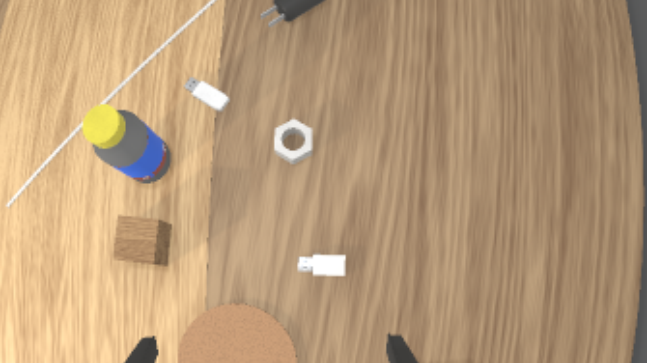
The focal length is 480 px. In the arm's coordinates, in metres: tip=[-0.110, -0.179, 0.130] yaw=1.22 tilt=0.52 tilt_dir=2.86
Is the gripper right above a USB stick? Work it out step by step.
USB stick: pixel (323, 265)
Where the gripper would land: (295, 309)
Gap right in the image: about 0.025 m
Gap up in the image: about 0.038 m
Image right, in the arm's axes = (cos(yaw), sin(yaw)) = (cos(1.22), sin(1.22)) = (0.344, 0.939)
Image up, in the arm's axes = (-sin(yaw), cos(yaw)) = (-0.939, 0.344)
Move = gap right * image right + gap up * image up = 0.025 * (0.344, 0.939) + 0.038 * (-0.939, 0.344) = (-0.027, 0.037) m
New position = tip + move = (-0.110, -0.179) + (-0.027, 0.037) = (-0.137, -0.142) m
Distance to move = sqrt((-0.027)^2 + 0.037^2) = 0.046 m
Lined up (within 0.02 m)? 0.046 >= 0.02, so no
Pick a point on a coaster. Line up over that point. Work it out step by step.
Coaster: pixel (236, 362)
Where the gripper would land: (295, 309)
Gap right in the image: about -0.052 m
Gap up in the image: about -0.045 m
Image right, in the arm's axes = (cos(yaw), sin(yaw)) = (cos(1.22), sin(1.22)) = (0.344, 0.939)
Image up, in the arm's axes = (-sin(yaw), cos(yaw)) = (-0.939, 0.344)
Move = gap right * image right + gap up * image up = -0.052 * (0.344, 0.939) + (-0.045) * (-0.939, 0.344) = (0.024, -0.064) m
New position = tip + move = (-0.110, -0.179) + (0.024, -0.064) = (-0.086, -0.243) m
Distance to move = sqrt(0.024^2 + (-0.064)^2) = 0.068 m
Lined up already (within 0.02 m)? 0.068 >= 0.02, so no
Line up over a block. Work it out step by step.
Block: pixel (141, 240)
Where the gripper would land: (295, 309)
Gap right in the image: about -0.124 m
Gap up in the image: about 0.059 m
Image right, in the arm's axes = (cos(yaw), sin(yaw)) = (cos(1.22), sin(1.22)) = (0.344, 0.939)
Image up, in the arm's axes = (-sin(yaw), cos(yaw)) = (-0.939, 0.344)
Move = gap right * image right + gap up * image up = -0.124 * (0.344, 0.939) + 0.059 * (-0.939, 0.344) = (-0.098, -0.096) m
New position = tip + move = (-0.110, -0.179) + (-0.098, -0.096) = (-0.208, -0.275) m
Distance to move = sqrt((-0.098)^2 + (-0.096)^2) = 0.137 m
Lined up already (within 0.02 m)? 0.137 >= 0.02, so no
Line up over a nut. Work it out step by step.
Nut: pixel (284, 134)
Where the gripper would land: (295, 309)
Gap right in the image: about -0.007 m
Gap up in the image: about 0.152 m
Image right, in the arm's axes = (cos(yaw), sin(yaw)) = (cos(1.22), sin(1.22)) = (0.344, 0.939)
Image up, in the arm's axes = (-sin(yaw), cos(yaw)) = (-0.939, 0.344)
Move = gap right * image right + gap up * image up = -0.007 * (0.344, 0.939) + 0.152 * (-0.939, 0.344) = (-0.145, 0.046) m
New position = tip + move = (-0.110, -0.179) + (-0.145, 0.046) = (-0.255, -0.133) m
Distance to move = sqrt((-0.145)^2 + 0.046^2) = 0.152 m
Lined up already (within 0.02 m)? 0.152 >= 0.02, so no
